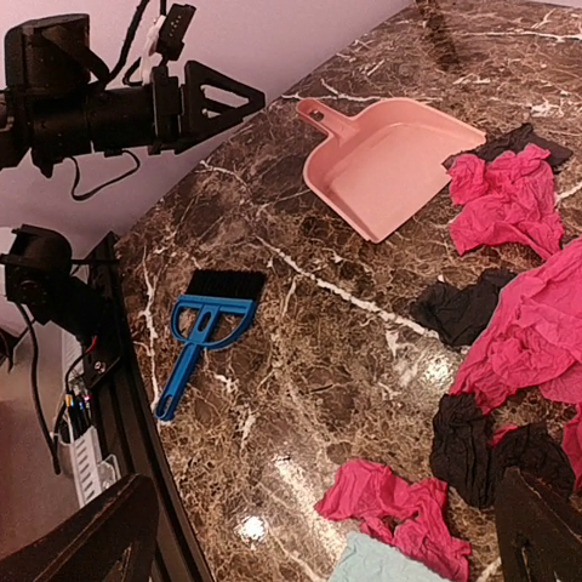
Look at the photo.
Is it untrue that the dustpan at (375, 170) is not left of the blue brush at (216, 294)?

no

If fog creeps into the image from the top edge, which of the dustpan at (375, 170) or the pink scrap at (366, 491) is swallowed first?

the dustpan

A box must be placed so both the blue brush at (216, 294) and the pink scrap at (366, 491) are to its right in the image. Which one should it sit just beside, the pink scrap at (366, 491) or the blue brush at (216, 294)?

the blue brush

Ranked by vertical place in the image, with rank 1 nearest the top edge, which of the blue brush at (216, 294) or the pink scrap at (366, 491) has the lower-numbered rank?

the blue brush

